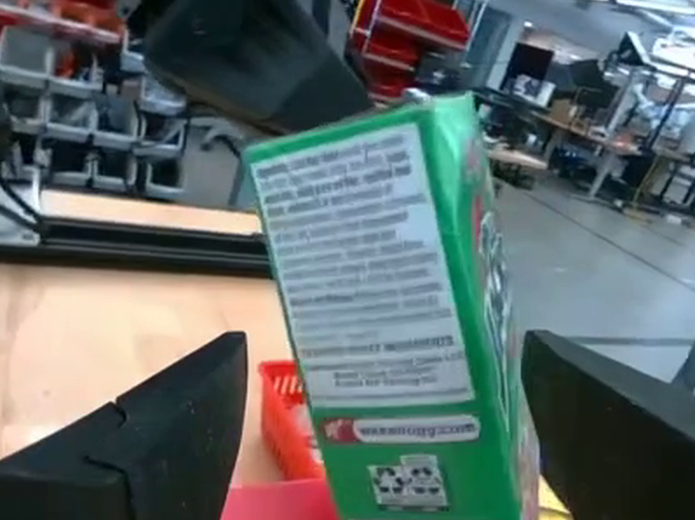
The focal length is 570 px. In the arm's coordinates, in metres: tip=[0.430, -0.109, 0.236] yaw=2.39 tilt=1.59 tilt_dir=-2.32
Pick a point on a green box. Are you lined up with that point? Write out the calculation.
Green box: at (394, 324)
Going straight down, the gripper lands at: (382, 352)
Gap right in the picture: about 0.001 m
Gap up in the picture: about 0.005 m
Picture right, in the arm's axes = (cos(yaw), sin(yaw)) = (cos(2.39), sin(2.39)) = (-0.731, 0.683)
Picture up, in the arm's axes = (-sin(yaw), cos(yaw)) = (-0.683, -0.731)
Move = gap right * picture right + gap up * picture up = 0.001 * (-0.731, 0.683) + 0.005 * (-0.683, -0.731) = (-0.004, -0.003) m
New position = tip + move = (0.430, -0.109) + (-0.004, -0.003) = (0.426, -0.112) m
Distance to move = sqrt((-0.004)^2 + (-0.003)^2) = 0.005 m
Lined up (within 0.02 m)? 0.005 < 0.02, so yes
